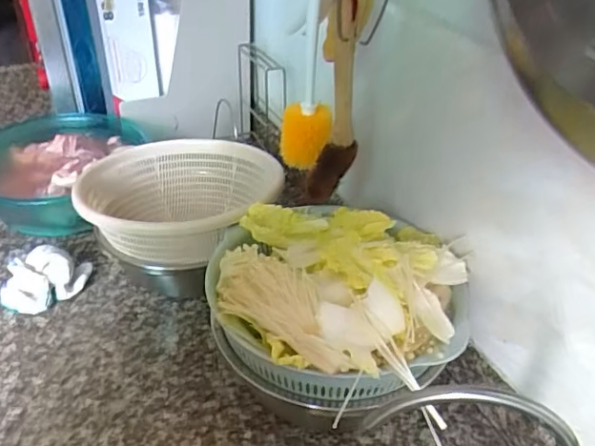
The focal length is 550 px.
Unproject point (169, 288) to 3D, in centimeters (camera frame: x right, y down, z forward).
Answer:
(-16.9, 8.6, 71.9)

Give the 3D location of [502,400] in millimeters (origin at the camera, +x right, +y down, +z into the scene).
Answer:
(110, 95, 293)

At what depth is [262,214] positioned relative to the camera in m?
0.634

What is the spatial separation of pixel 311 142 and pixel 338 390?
0.298m

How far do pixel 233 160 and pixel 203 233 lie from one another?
23.5 cm

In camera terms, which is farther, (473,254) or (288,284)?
(473,254)

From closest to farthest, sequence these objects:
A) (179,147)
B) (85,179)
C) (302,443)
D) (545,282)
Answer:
(545,282) → (302,443) → (85,179) → (179,147)

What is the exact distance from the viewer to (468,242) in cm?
56.7

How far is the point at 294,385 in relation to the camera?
0.487 metres

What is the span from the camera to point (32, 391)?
60.5 cm

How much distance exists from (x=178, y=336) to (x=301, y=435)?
0.203 metres

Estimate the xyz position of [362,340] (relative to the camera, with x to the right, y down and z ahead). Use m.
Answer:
(0.057, 0.102, 0.473)

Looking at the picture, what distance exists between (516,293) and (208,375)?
34.8cm

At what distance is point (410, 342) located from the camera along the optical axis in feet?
1.553

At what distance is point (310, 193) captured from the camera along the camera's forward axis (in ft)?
2.172

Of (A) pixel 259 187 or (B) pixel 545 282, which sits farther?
(A) pixel 259 187

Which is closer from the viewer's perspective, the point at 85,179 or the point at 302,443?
the point at 302,443

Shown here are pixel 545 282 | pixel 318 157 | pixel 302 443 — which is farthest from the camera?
pixel 318 157

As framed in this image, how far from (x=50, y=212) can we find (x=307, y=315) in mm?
478

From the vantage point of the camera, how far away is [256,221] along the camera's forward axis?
0.635 metres

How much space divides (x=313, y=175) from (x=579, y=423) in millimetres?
369

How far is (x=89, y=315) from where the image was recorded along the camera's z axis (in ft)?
2.305

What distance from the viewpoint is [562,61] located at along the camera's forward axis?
1.337ft
